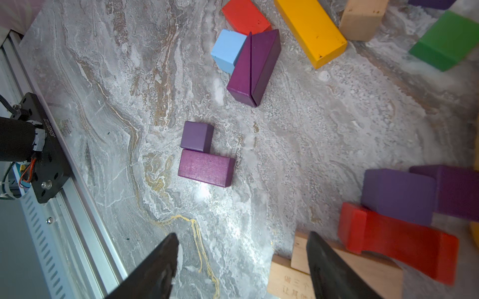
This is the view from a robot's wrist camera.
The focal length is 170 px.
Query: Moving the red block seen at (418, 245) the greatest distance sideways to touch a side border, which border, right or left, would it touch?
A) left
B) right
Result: A
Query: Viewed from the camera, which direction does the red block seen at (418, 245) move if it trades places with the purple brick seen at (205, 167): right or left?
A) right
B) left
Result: B
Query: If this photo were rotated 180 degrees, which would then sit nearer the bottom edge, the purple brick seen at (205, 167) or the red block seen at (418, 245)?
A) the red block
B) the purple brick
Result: B
